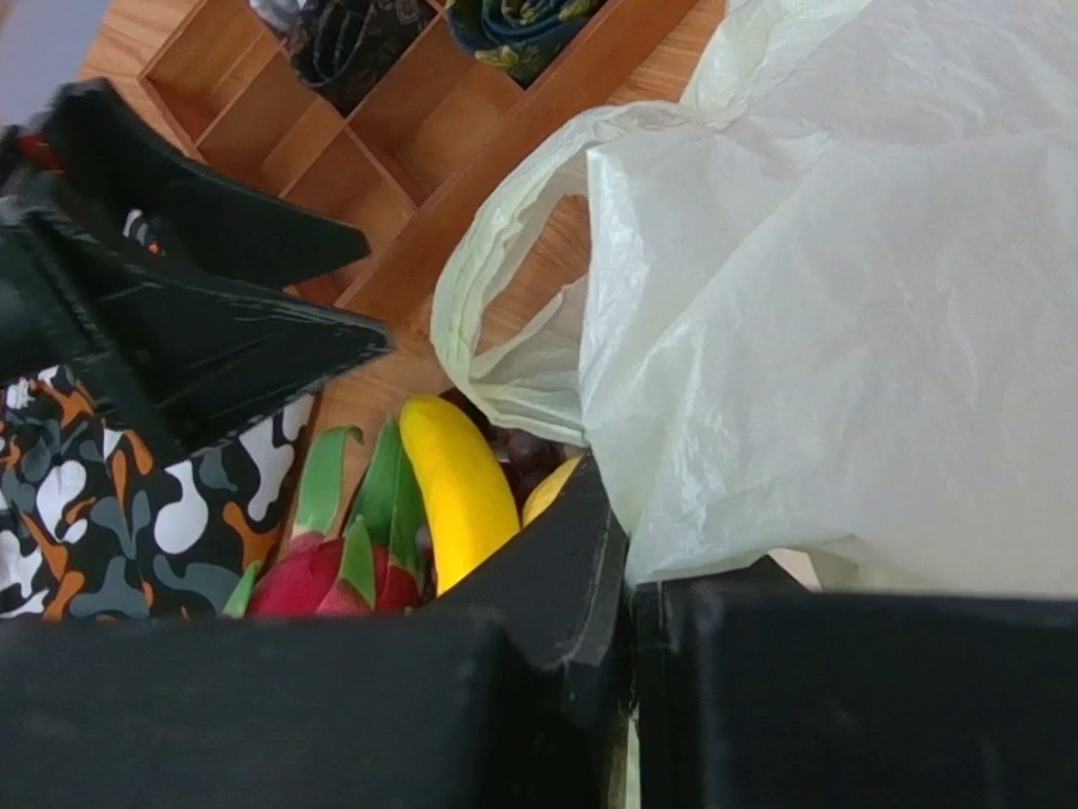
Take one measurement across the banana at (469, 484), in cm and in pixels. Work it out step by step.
True size ~ 3.7 cm
Edge pixels: (422, 497), (504, 476)
Size in pixels = sqrt((504 - 422)**2 + (497 - 476)**2) = 85 px
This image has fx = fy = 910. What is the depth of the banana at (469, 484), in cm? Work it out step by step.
Depth = focal length * true size / size in pixels = 910 * 3.7 / 85 = 39.6 cm
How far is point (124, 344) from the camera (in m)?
0.284
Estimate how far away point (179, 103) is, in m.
0.609
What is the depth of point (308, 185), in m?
0.532
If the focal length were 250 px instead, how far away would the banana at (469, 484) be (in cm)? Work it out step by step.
Depth = focal length * true size / size in pixels = 250 * 3.7 / 85 = 10.9 cm
